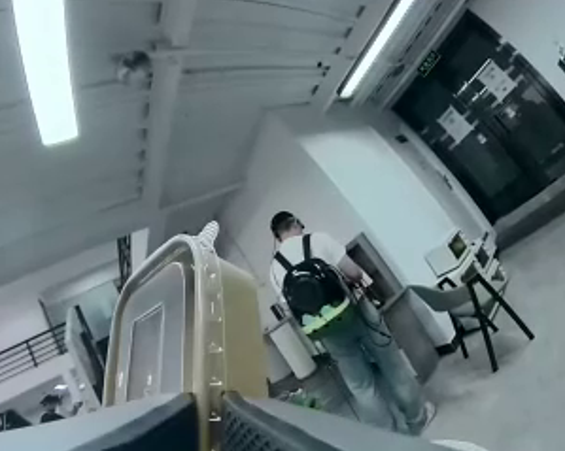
Estimate the real-world distance between pixel column 118, row 157 and pixel column 416, row 304. Tell me briefly. Best guess: 3.02m.
What's the range from the camera to pixel column 416, row 304? Tell me briefly. 2.58m.
How much deeper does pixel column 322, row 80 sit in the image than pixel column 259, row 50? Tell me briefly. 1.08m more distance.
which one is more distant pixel column 169, row 80 or pixel column 95, row 174
Tell me briefly. It's pixel column 95, row 174.
Compute the norm of the vector from pixel column 395, row 174 to pixel column 169, row 80. Tell me briefly. It comes to 2.79m.
